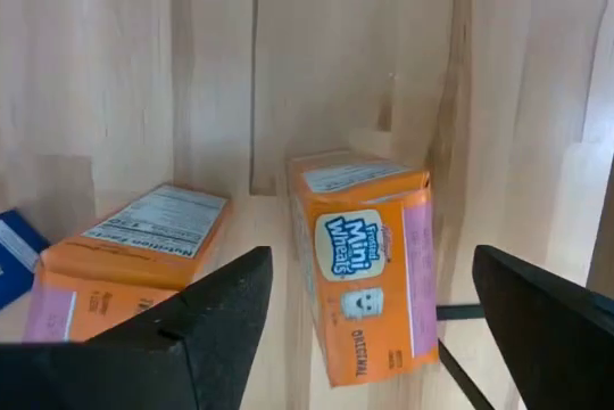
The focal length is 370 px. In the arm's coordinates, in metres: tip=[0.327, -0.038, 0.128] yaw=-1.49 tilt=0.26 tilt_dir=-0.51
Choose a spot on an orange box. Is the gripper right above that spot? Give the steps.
Orange box: at (361, 197)
Where the gripper would land: (376, 257)
Error right in the image ~ -0.004 m
Error up in the image ~ 0.019 m
Image right, in the arm's axes = (cos(yaw), sin(yaw)) = (cos(-1.49), sin(-1.49)) = (0.081, -0.997)
Image up, in the arm's axes = (-sin(yaw), cos(yaw)) = (0.997, 0.081)
Move = error right * image right + error up * image up = -0.004 * (0.081, -0.997) + 0.019 * (0.997, 0.081) = (0.019, 0.006) m
Goal = tip + move = (0.327, -0.038) + (0.019, 0.006) = (0.346, -0.032) m
Length of the move = sqrt(0.019**2 + 0.006**2) = 0.01992 m
Lined up (within 0.02 m)? 0.01992 < 0.02, so yes
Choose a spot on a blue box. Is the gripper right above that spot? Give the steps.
Blue box: at (16, 244)
Where the gripper would land: (376, 257)
Error right in the image ~ -0.168 m
Error up in the image ~ -0.014 m, ignoring height (the point only appears above the landing spot because of the viewpoint)
Image right, in the arm's axes = (cos(yaw), sin(yaw)) = (cos(-1.49), sin(-1.49)) = (0.081, -0.997)
Image up, in the arm's axes = (-sin(yaw), cos(yaw)) = (0.997, 0.081)
Move = error right * image right + error up * image up = -0.168 * (0.081, -0.997) + (-0.014) * (0.997, 0.081) = (-0.028, 0.166) m
Goal = tip + move = (0.327, -0.038) + (-0.028, 0.166) = (0.299, 0.128) m
Length of the move = sqrt((-0.028)**2 + 0.166**2) = 0.168 m
Lined up (within 0.02 m)? 0.168 >= 0.02, so no
